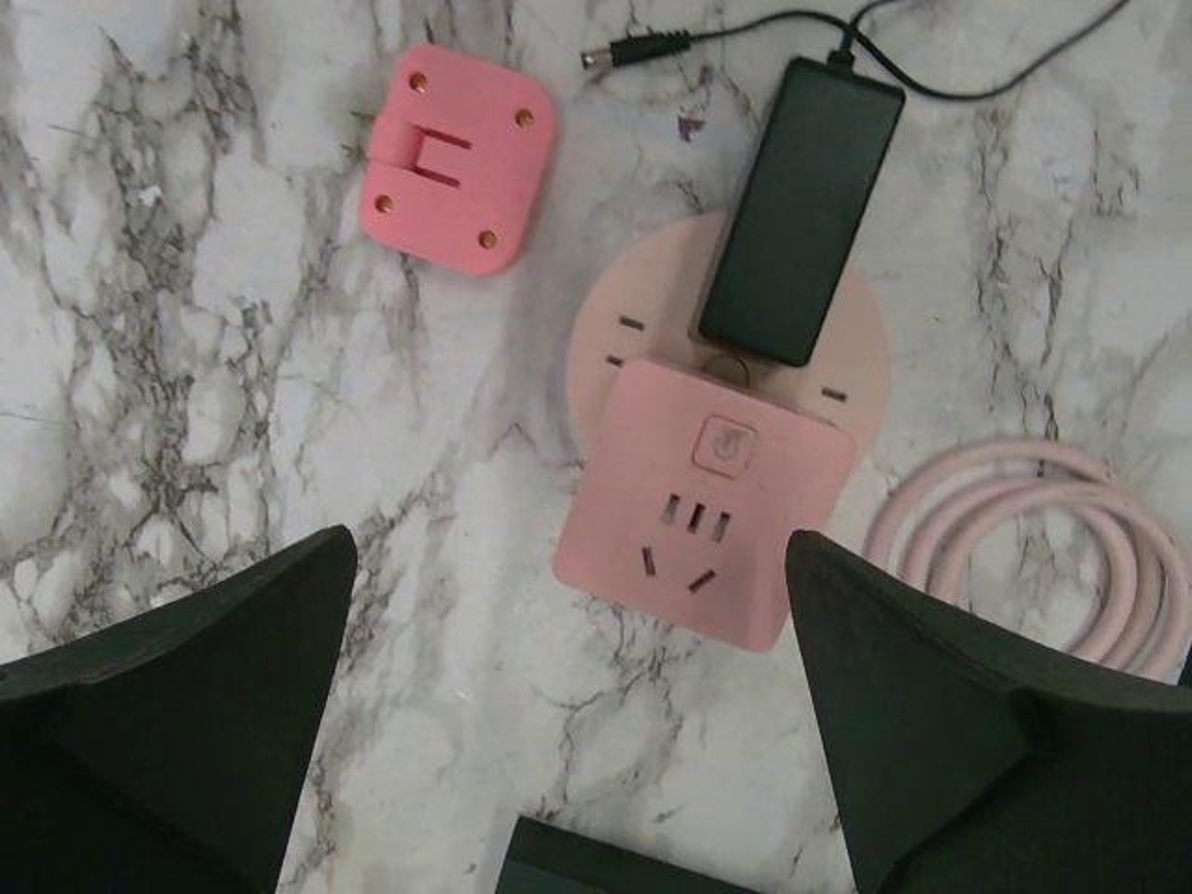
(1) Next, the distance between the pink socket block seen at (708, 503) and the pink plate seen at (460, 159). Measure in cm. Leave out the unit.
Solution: 14.3
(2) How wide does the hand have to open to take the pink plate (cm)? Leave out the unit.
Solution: 5.9
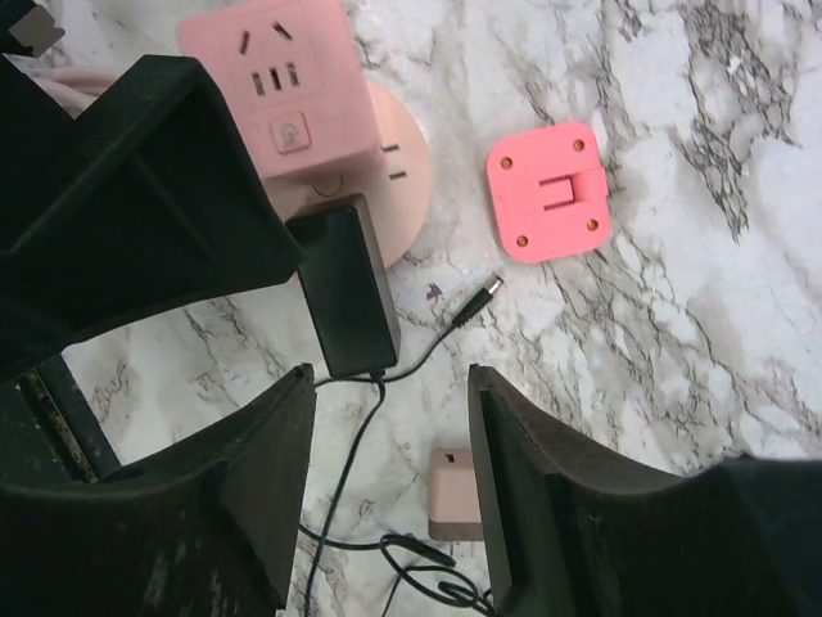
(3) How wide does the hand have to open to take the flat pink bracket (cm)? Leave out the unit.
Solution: 5.8
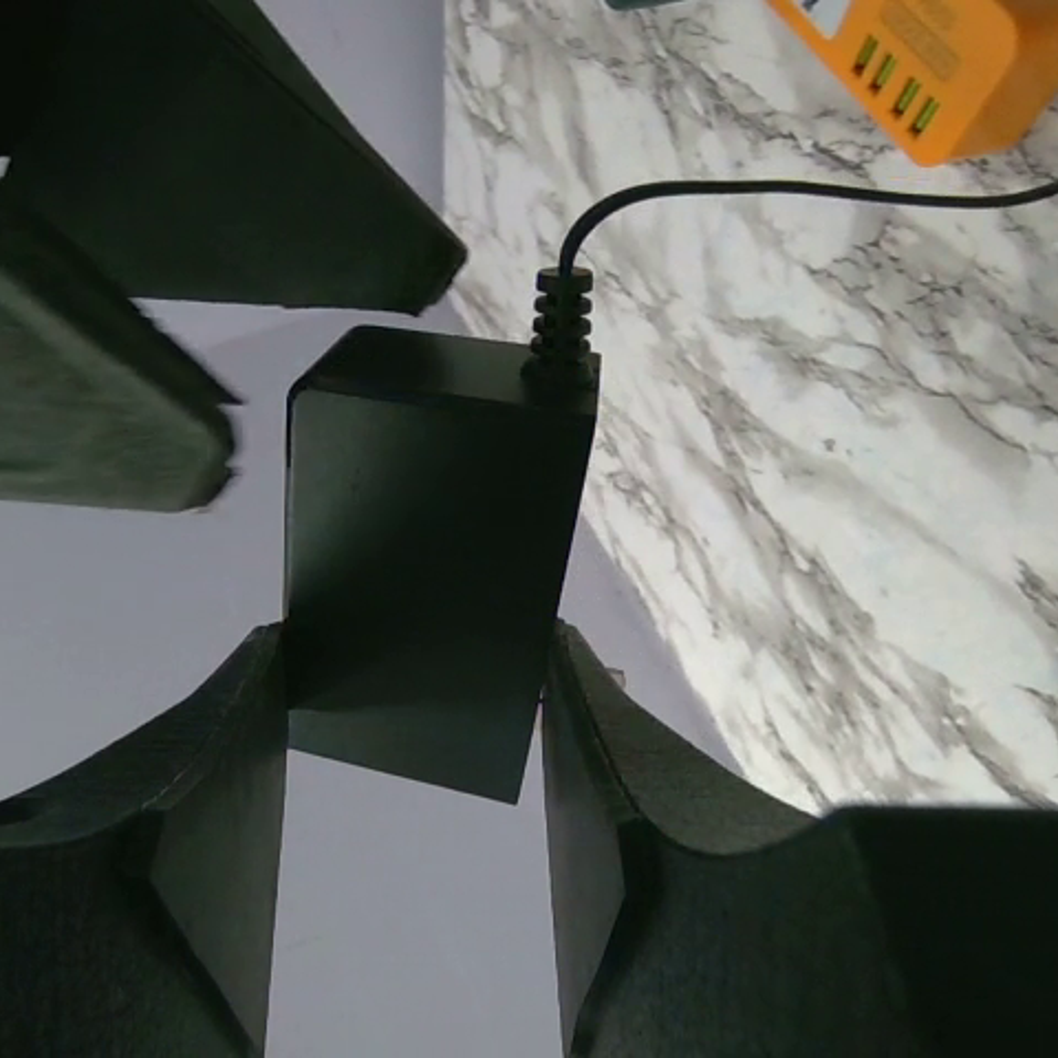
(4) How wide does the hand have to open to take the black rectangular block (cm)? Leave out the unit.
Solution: 4.2
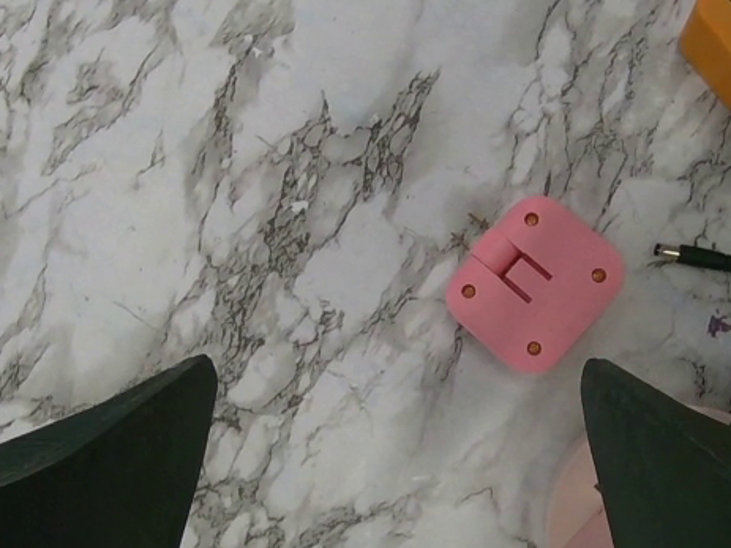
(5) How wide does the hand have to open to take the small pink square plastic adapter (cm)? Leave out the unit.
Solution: 6.6
